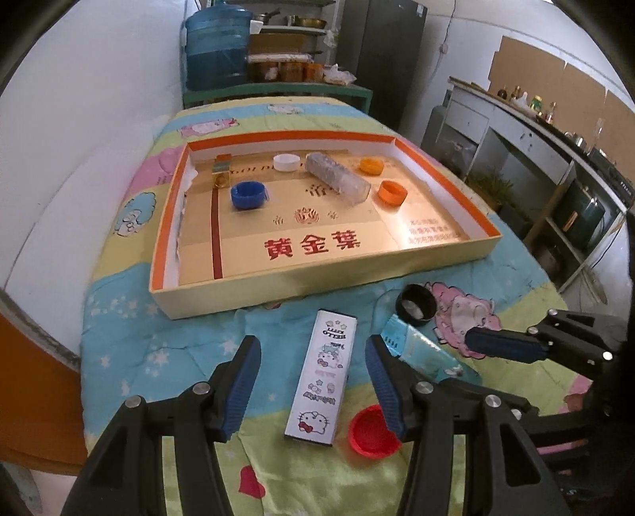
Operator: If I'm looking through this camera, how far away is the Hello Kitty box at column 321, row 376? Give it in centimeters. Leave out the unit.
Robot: 12.1
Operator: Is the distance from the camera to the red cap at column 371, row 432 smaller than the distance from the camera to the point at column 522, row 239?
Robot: yes
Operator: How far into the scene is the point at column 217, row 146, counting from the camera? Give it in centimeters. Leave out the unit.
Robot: 25.6
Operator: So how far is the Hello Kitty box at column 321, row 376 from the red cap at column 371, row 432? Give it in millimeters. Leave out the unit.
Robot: 43
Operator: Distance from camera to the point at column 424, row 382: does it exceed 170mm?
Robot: no
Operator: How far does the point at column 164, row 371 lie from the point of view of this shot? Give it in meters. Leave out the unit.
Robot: 0.117
